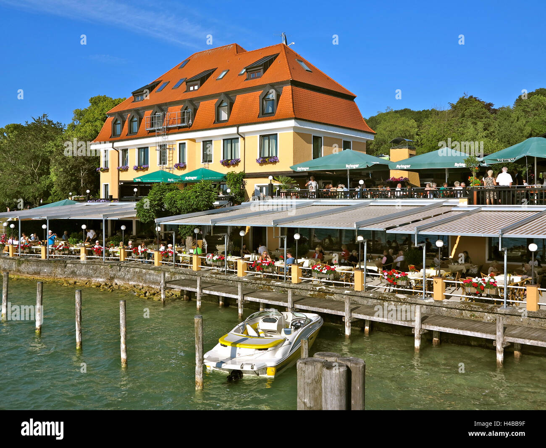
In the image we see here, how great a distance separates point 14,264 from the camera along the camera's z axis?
30.7m

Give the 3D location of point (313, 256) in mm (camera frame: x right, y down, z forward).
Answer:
(2102, 1678, 24859)

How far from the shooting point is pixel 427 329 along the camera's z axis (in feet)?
50.0

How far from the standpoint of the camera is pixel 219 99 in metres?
35.0

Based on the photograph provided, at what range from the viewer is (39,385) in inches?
533

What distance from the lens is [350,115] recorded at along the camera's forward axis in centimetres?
3638

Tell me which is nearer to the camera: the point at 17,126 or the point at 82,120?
the point at 82,120

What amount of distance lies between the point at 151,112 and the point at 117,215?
13710 mm

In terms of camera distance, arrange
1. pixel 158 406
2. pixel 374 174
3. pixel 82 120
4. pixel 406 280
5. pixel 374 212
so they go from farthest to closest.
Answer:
pixel 82 120, pixel 374 174, pixel 374 212, pixel 406 280, pixel 158 406

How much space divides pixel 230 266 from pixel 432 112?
5115 centimetres

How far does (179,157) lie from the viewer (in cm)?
3681

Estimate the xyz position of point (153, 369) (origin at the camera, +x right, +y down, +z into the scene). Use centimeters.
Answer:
(-358, 437, 1437)

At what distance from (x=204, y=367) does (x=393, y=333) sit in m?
7.01

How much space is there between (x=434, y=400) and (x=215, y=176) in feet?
70.3

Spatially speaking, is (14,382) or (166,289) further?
(166,289)

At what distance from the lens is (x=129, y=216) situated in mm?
29078

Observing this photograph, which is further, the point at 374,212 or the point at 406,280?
the point at 374,212

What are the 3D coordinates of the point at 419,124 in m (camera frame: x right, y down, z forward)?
(20.89, -14.16, 68.19)

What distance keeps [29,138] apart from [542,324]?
5785cm

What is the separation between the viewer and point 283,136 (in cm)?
3114

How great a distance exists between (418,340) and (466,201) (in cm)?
891

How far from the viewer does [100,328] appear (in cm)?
1906

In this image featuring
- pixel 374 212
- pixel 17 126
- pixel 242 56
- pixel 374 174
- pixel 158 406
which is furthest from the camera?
pixel 17 126
